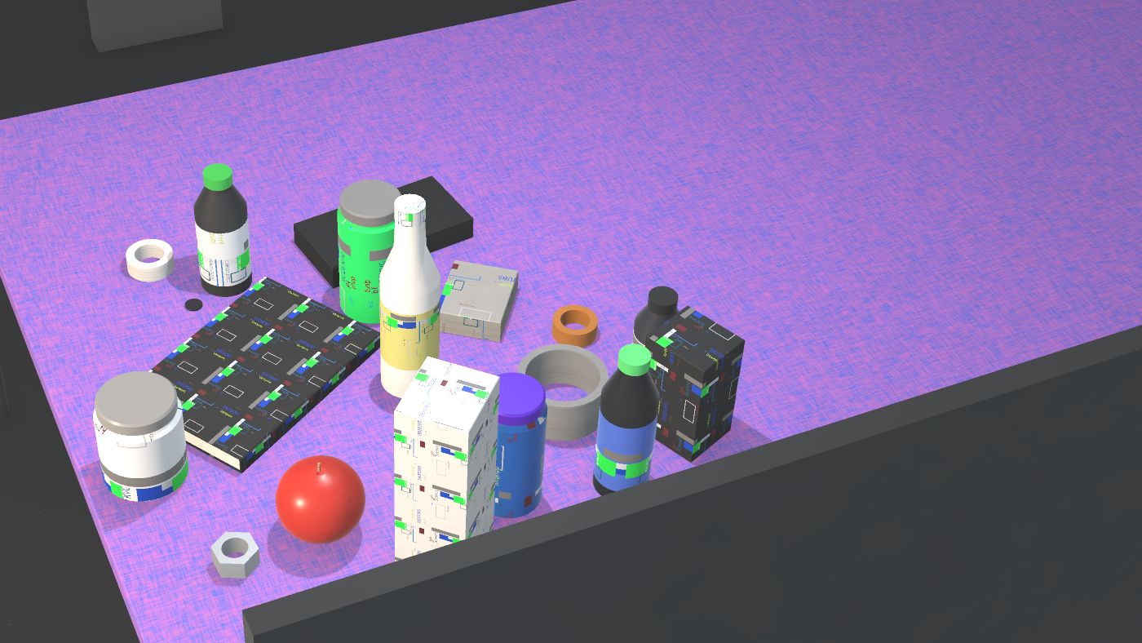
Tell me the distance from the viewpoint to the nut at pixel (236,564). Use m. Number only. 1.69
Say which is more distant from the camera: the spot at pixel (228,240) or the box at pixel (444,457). spot at pixel (228,240)
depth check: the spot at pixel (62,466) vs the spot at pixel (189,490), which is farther spot at pixel (62,466)
